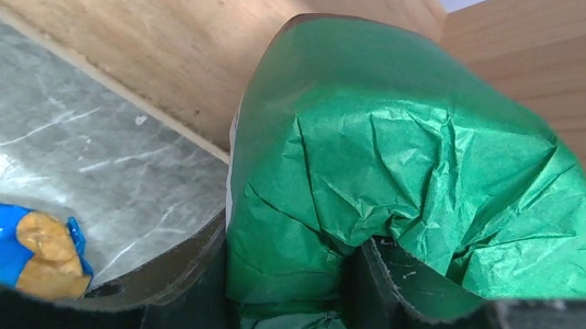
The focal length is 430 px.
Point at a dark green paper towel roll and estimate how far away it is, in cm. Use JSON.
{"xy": [369, 136], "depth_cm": 9.7}
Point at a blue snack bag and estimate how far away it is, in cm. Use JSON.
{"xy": [45, 264], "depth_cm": 30.1}
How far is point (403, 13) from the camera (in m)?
0.303
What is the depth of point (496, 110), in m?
0.104
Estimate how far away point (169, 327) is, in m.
0.073
